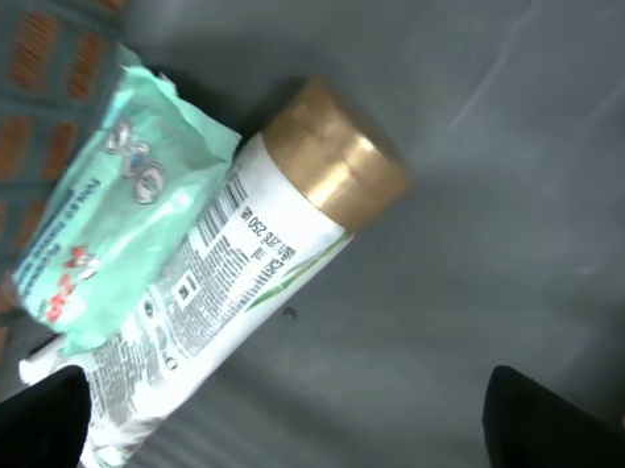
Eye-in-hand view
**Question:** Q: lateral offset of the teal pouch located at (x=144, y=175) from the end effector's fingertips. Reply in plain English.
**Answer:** The lateral shift required before the jaws line up with the teal pouch located at (x=144, y=175) is 4.6 cm left.

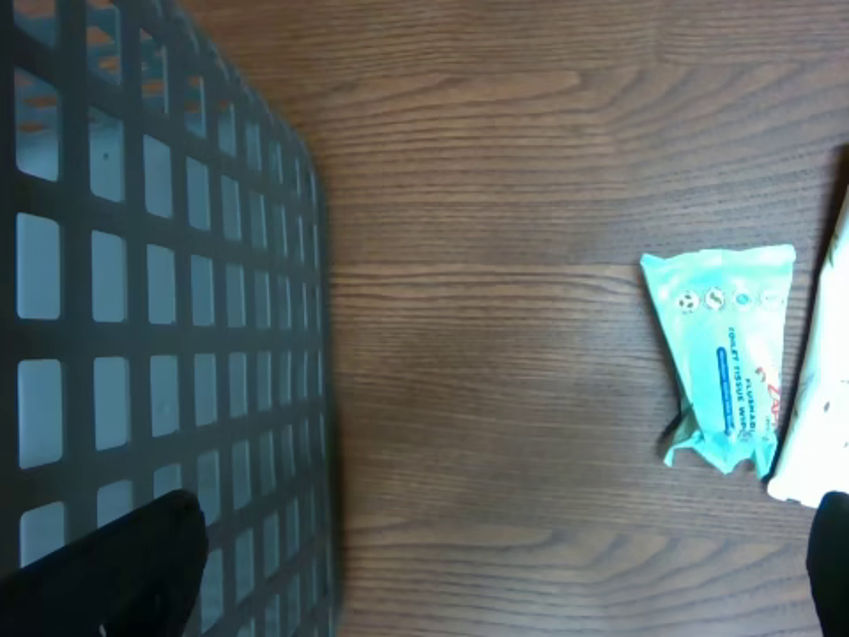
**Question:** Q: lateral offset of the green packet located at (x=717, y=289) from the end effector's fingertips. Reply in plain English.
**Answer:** The lateral shift required before the jaws line up with the green packet located at (x=717, y=289) is 12.1 cm right.

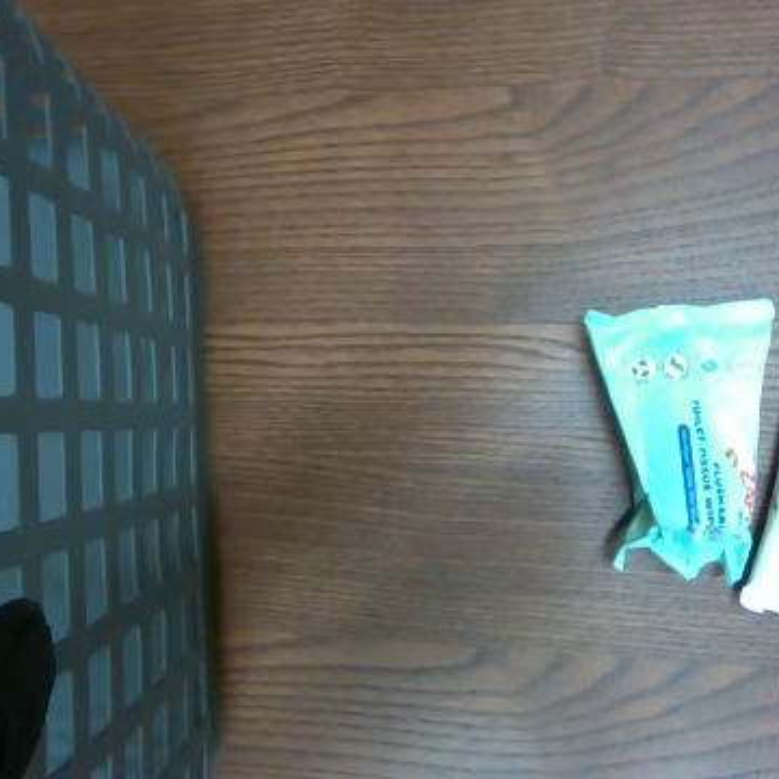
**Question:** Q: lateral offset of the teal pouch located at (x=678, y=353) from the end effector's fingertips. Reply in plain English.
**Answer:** The lateral shift required before the jaws line up with the teal pouch located at (x=678, y=353) is 12.1 cm right.

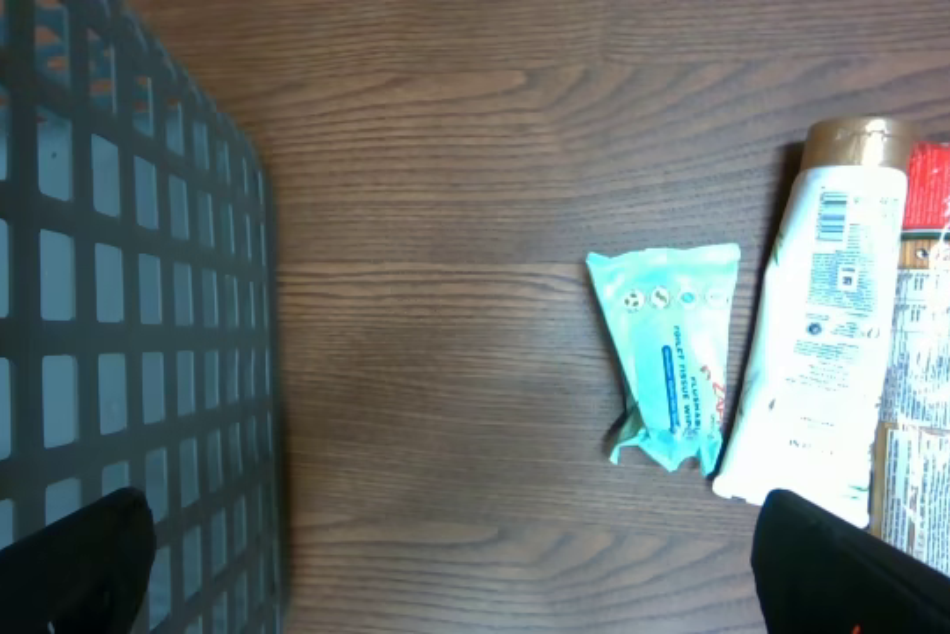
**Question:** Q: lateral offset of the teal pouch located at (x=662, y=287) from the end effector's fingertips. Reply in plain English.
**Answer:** The lateral shift required before the jaws line up with the teal pouch located at (x=662, y=287) is 12.1 cm right.

